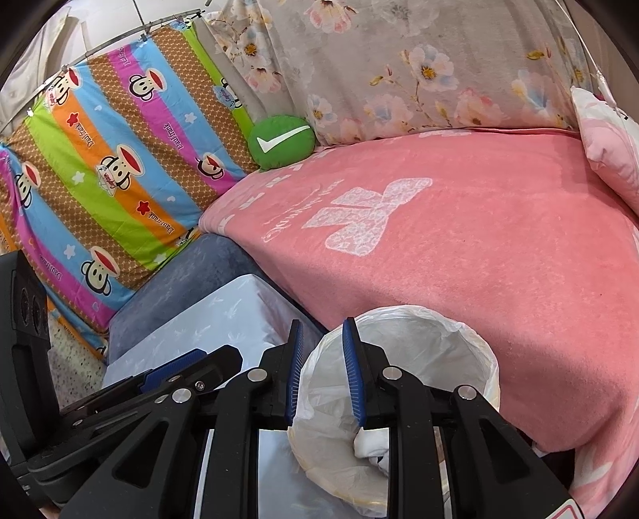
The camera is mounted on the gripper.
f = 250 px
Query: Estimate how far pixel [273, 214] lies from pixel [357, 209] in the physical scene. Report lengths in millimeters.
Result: Around 275 mm, point to point.
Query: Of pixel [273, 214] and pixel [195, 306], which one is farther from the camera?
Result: Pixel [273, 214] is further away.
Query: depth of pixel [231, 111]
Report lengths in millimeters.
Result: It's about 1042 mm away.
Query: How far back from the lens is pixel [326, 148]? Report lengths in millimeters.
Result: About 1142 mm from the camera.
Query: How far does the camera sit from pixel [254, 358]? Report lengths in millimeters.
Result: About 375 mm.
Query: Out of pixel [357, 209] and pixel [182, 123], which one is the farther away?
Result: The farther one is pixel [182, 123].
